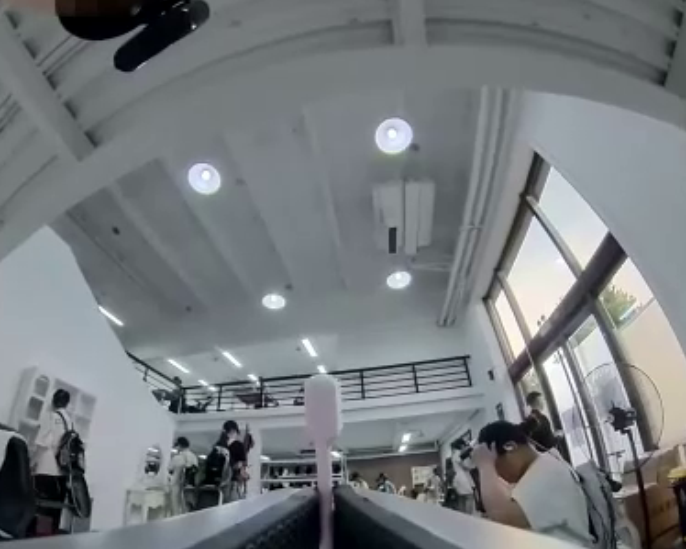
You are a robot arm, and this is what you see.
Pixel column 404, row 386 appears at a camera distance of 19 feet.
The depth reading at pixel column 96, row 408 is 8 feet.
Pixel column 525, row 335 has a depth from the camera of 13 feet.
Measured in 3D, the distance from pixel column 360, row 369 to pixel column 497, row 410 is 10 feet.
